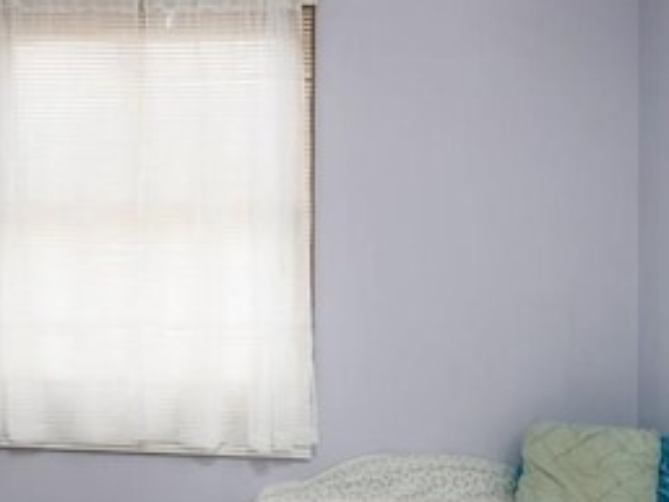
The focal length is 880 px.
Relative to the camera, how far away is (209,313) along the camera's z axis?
10.7ft

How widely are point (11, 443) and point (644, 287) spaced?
2415 mm

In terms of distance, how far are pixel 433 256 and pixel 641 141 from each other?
2.77 ft

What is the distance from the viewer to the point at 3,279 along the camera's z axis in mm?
3149

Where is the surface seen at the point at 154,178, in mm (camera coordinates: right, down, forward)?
(-673, -273, 3218)

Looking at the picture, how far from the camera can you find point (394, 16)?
11.2 feet

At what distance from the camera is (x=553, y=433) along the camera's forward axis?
10.6 ft

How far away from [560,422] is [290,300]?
1072mm

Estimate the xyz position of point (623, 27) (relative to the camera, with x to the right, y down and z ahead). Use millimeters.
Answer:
(1020, -825, 3530)

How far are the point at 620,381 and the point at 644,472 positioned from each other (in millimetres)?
589

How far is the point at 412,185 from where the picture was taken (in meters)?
3.43

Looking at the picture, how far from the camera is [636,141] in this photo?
11.6ft

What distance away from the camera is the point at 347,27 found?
3388 mm

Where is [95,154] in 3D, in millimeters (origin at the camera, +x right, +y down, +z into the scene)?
(-898, -363, 3188)

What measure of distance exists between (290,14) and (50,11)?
0.90 metres

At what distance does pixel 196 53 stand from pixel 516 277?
57.2 inches

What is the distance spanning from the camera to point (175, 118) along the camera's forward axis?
3.23 meters

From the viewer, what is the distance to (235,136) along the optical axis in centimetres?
325
